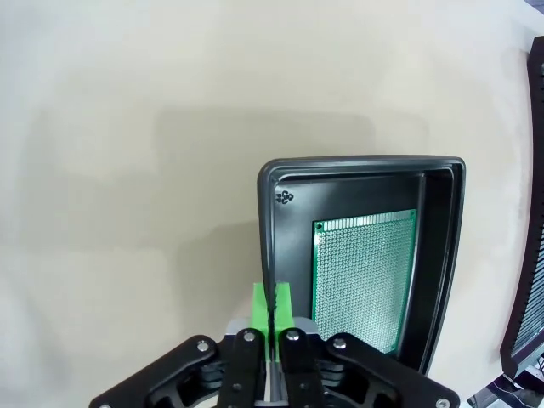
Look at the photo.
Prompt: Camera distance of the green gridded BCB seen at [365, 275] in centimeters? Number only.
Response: 19.0

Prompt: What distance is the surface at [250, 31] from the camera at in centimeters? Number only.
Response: 17.5

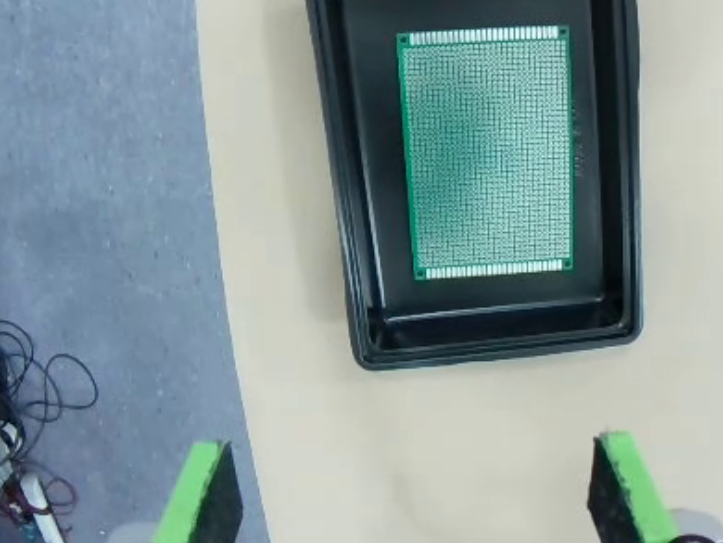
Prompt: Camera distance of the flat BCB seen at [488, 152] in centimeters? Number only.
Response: 30.5

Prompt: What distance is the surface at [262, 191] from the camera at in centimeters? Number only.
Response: 32.5

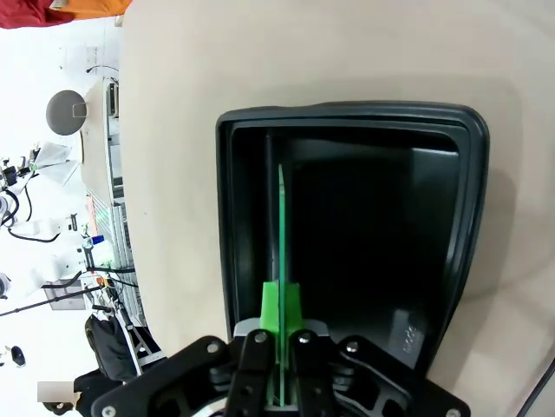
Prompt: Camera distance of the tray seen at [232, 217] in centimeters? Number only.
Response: 18.2

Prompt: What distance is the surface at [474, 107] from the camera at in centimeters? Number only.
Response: 9.5

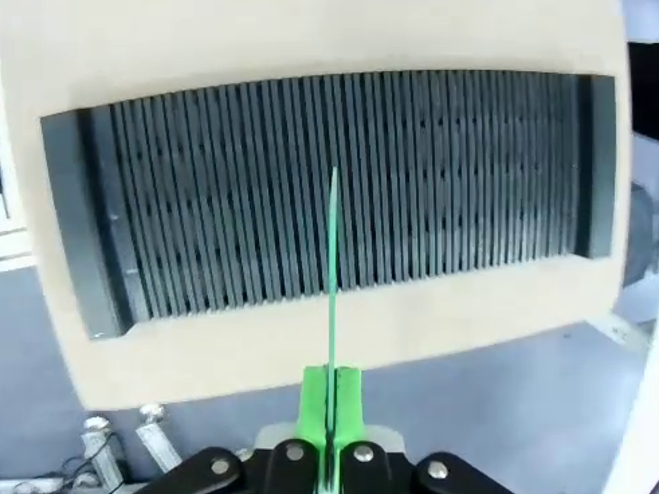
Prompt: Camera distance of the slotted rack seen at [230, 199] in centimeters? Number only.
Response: 36.5

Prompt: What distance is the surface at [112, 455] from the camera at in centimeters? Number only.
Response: 132.4

